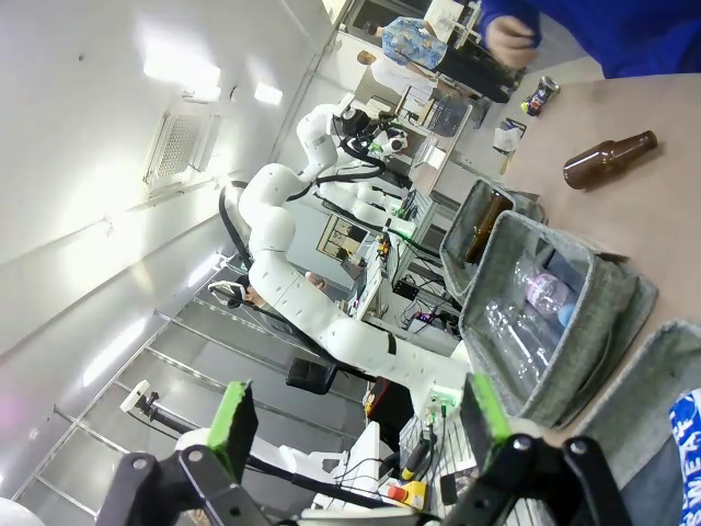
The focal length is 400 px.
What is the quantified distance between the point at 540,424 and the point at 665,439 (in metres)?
0.174

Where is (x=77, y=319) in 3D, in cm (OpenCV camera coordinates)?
(-207.0, 36.7, 245.9)

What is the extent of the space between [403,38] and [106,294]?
3.618 metres

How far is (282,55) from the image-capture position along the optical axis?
157.47 inches

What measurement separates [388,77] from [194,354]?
376.1cm

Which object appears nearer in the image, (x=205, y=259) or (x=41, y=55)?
(x=41, y=55)

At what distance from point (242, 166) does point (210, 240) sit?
3.069 ft

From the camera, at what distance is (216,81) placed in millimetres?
3034

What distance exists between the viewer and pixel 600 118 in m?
0.595

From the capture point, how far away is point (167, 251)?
3.492 metres

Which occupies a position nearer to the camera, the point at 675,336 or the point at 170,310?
the point at 675,336

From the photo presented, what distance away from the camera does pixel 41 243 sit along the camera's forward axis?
1.847 metres

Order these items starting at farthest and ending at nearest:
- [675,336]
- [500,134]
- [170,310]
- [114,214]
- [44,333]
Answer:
1. [170,310]
2. [500,134]
3. [114,214]
4. [44,333]
5. [675,336]

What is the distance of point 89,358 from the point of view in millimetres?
2705

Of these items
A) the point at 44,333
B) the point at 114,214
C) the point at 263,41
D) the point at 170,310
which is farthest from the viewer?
the point at 170,310

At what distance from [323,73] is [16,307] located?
16.695 ft

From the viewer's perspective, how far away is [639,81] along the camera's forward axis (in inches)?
19.45

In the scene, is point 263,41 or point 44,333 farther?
point 263,41

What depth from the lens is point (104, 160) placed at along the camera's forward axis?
2174 mm

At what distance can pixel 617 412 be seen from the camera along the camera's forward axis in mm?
290

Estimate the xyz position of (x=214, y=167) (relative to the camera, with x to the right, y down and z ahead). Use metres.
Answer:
(-1.385, -1.043, 3.720)

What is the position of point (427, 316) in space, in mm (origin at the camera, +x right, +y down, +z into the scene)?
(503, 300, 2565)

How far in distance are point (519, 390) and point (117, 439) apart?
9.903 feet
